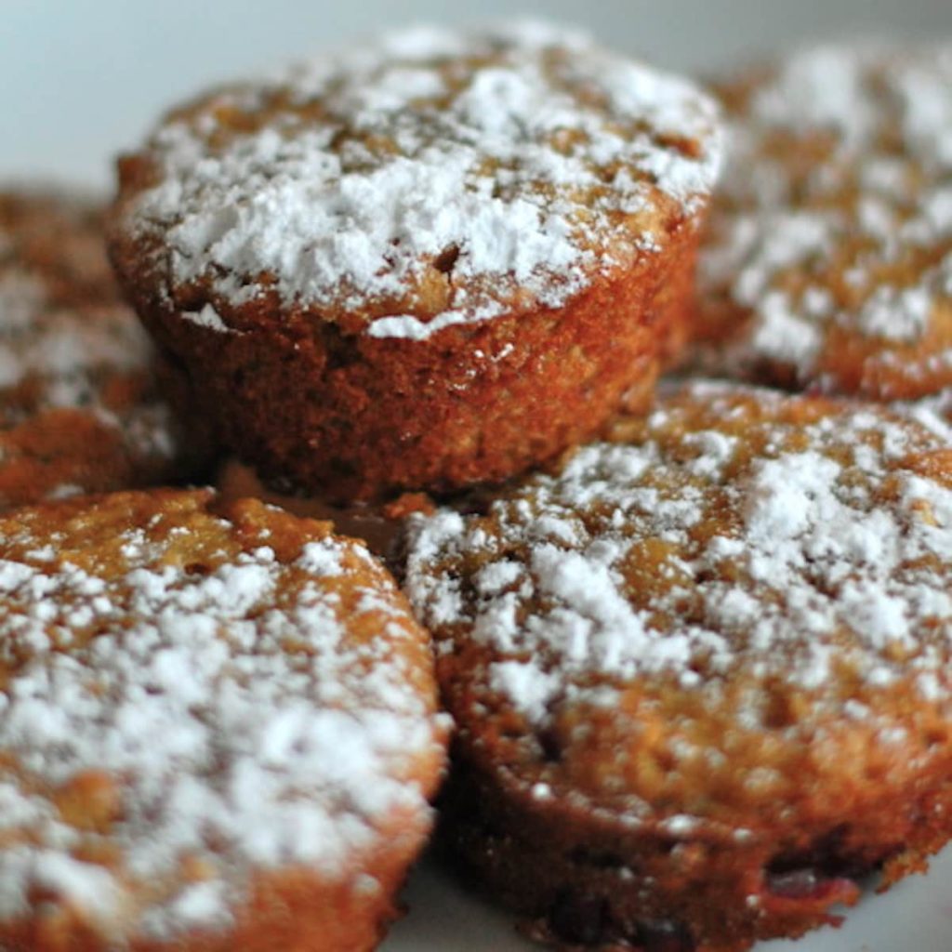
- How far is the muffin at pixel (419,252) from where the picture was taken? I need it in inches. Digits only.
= 7.2
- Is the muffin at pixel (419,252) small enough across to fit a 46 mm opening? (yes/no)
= no
